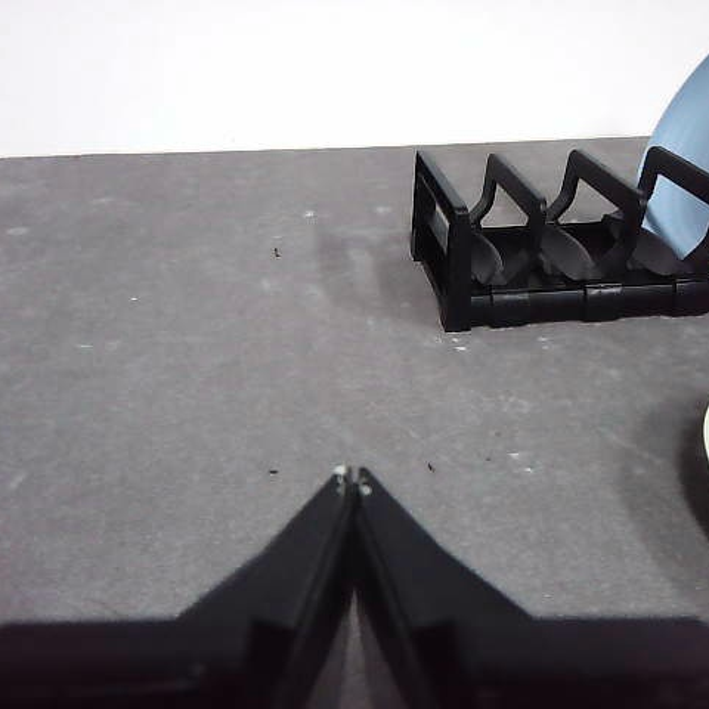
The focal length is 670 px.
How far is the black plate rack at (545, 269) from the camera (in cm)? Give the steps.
True span ≈ 9.3 cm
Edge pixels: (610, 171), (613, 317)
Apparent span = √((613 − 610)² + (317 − 171)²) = 146 px
Depth = focal length × true span ÷ apparent span = 670 × 9.3 ÷ 146 = 42.7 cm
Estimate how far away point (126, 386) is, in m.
0.367
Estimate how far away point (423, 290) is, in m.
0.461
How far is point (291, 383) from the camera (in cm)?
36.8
